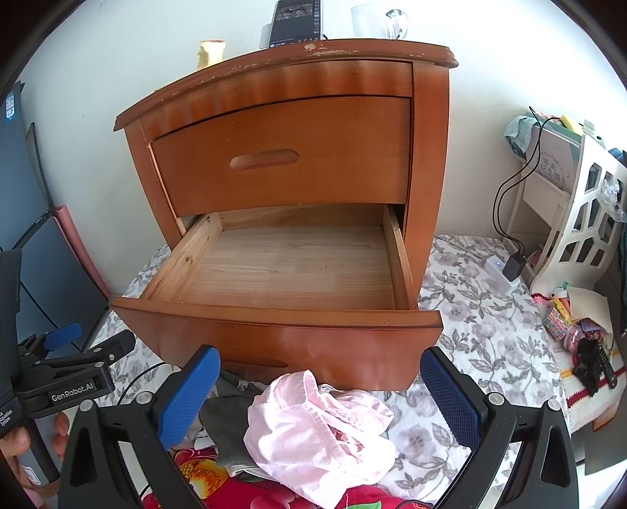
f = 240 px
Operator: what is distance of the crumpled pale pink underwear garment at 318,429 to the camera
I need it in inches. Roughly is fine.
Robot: Depth: 7 inches.
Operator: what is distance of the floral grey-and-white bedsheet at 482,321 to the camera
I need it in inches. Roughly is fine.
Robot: Depth: 18 inches.
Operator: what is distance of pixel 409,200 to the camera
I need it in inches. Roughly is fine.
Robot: Depth: 12 inches.
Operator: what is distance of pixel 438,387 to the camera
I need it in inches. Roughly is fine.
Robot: Depth: 3 inches.
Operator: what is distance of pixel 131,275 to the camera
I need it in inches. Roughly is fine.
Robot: Depth: 45 inches.
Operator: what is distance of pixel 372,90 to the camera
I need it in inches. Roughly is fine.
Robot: Depth: 8 inches.
